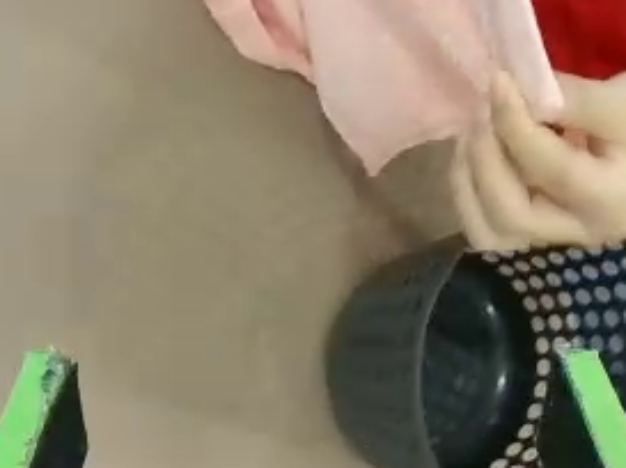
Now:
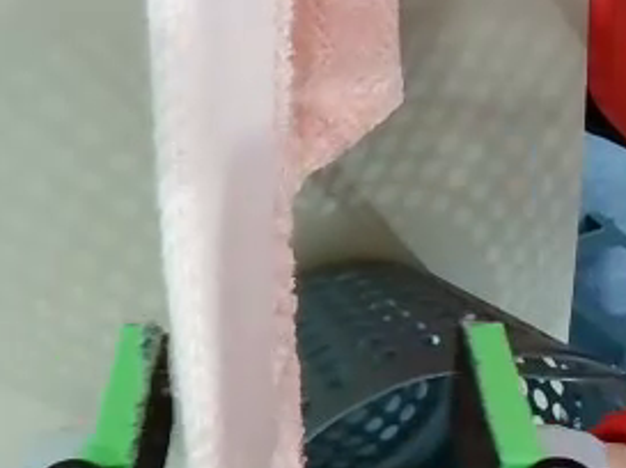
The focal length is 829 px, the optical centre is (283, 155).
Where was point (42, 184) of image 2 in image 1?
[176, 220]
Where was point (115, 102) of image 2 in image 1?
[222, 154]
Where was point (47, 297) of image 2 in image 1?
[187, 313]
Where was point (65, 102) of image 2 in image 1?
[186, 156]
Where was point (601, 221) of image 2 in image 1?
hidden
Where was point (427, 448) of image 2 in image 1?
[497, 409]
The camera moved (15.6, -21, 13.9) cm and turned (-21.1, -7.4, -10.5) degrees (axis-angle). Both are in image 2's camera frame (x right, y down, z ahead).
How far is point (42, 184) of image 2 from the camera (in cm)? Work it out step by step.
Same point in image 1: (176, 220)
Lens distortion: too large to triangulate
Depth by eye ≈ 48.2 cm
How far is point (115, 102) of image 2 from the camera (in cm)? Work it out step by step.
Same point in image 1: (222, 154)
Lens distortion: small
With the camera's turn undone = (222, 154) rotated by (21.1, 7.4, 10.5) degrees = (360, -167)
Shift in y = -167 - 102 = -269 px
Pixels from centre = -167 - 155 = -322 px
Depth = (focal length × move down - pixels from centre × move ahead) / shift = (829 × (-21) - (-322) × 13.9) / (-269) = (-17409 - (-4475.8)) / (-269) = -12933.2 / (-269) = 48.1 cm
